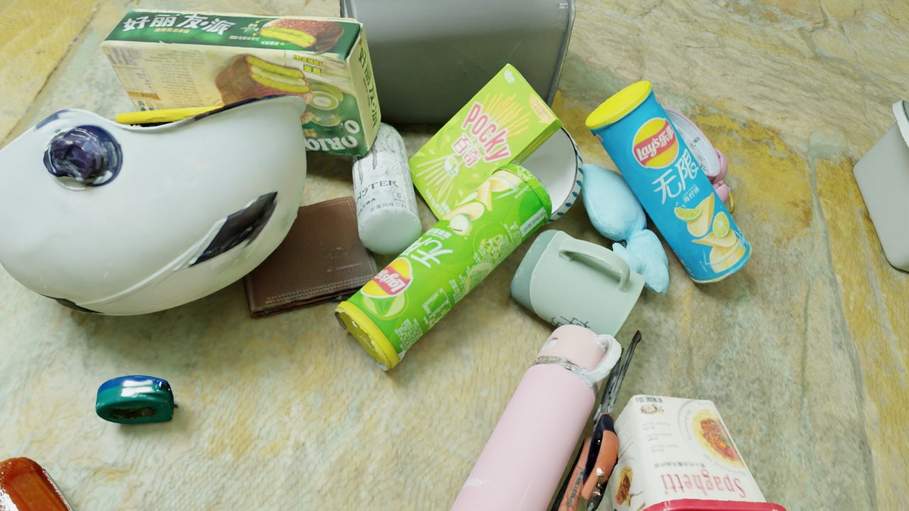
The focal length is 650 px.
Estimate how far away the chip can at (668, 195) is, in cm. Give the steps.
Opposite edges: (613, 95), (736, 272)
True span across the view ≈ 22.0 cm
Apparent span = sqrt((736 - 613)^2 + (272 - 95)^2) = 216 px
Distance from the camera = focal length * true span / apparent span = 650 * 22.0 / 216 = 66.2 cm
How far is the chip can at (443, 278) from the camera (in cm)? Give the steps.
Opposite edges: (359, 343), (534, 176)
True span across the view ≈ 22.0 cm
Apparent span = sqrt((534 - 359)^2 + (343 - 176)^2) = 242 px
Distance from the camera = focal length * true span / apparent span = 650 * 22.0 / 242 = 59.1 cm
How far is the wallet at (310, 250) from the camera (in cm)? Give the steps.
Opposite edges: (243, 286), (372, 255)
True span across the view ≈ 12.5 cm
Apparent span = sqrt((372 - 243)^2 + (286 - 255)^2) = 133 px
Distance from the camera = focal length * true span / apparent span = 650 * 12.5 / 133 = 61.1 cm
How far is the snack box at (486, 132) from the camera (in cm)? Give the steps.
Opposite edges: (423, 198), (537, 93)
True span across the view ≈ 15.9 cm
Apparent span = sqrt((537 - 423)^2 + (198 - 93)^2) = 155 px
Distance from the camera = focal length * true span / apparent span = 650 * 15.9 / 155 = 66.7 cm
